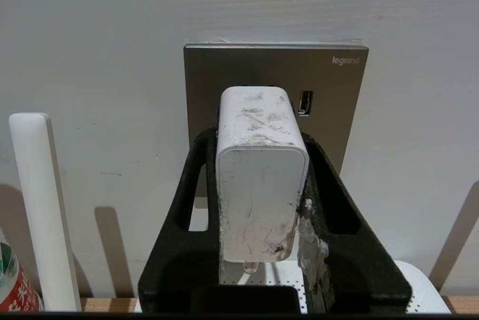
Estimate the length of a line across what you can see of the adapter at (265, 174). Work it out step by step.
True size ≈ 2.9 cm
Edge pixels: (215, 174), (307, 174)
Size in pixels = 307 - 215 = 92 px
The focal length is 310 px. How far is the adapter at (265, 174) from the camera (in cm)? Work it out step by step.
Depth = focal length * true size / size in pixels = 310 * 2.9 / 92 = 9.8 cm
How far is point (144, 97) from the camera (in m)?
0.167
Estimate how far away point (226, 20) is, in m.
0.149
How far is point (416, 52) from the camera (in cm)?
15.6
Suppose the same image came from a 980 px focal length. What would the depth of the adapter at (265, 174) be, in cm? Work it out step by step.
Depth = focal length * true size / size in pixels = 980 * 2.9 / 92 = 30.9 cm
